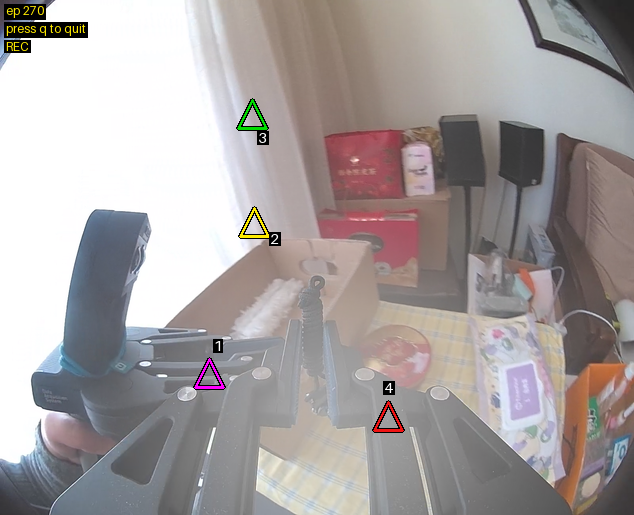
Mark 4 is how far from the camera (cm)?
5.5 centimetres from the camera.
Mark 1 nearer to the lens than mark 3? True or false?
true
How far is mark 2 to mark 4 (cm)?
Looks like 48.4 centimetres.
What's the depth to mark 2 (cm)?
It's about 50.1 centimetres away.
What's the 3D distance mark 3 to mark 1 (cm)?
It comes to 53.2 centimetres.
